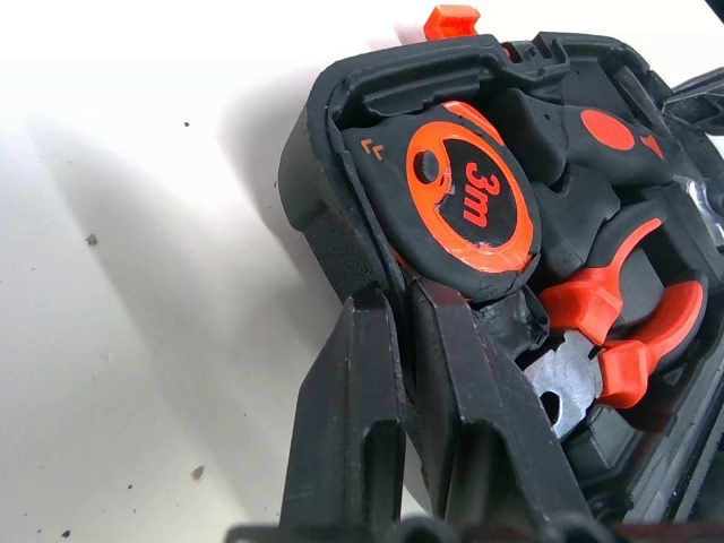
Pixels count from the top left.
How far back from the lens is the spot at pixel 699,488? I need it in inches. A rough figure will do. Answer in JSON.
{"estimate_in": 5}

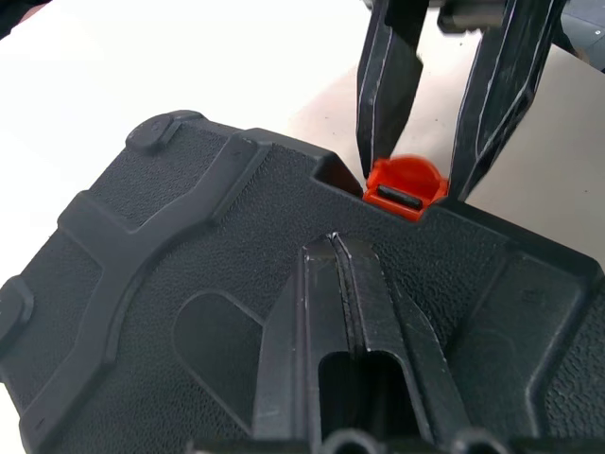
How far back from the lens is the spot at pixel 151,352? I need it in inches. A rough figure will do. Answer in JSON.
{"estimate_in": 5}

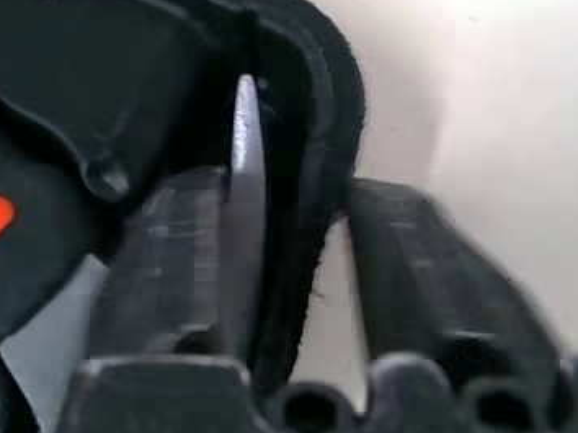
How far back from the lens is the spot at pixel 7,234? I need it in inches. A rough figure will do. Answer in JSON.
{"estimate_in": 4}

